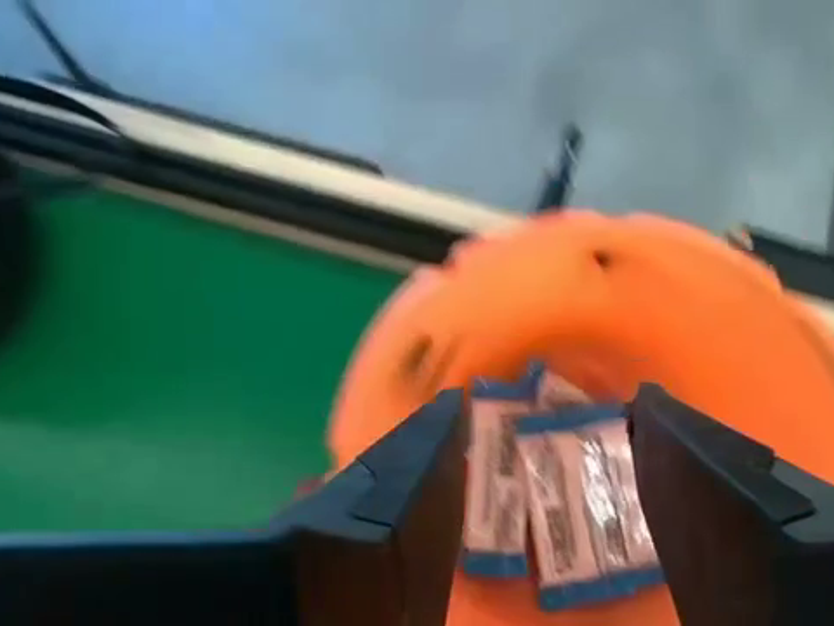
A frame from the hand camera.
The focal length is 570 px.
left or right from the jaws to the orange bucket seen at (624, 298): right
remaining end effector advance to the orange bucket seen at (624, 298): 13.4 cm
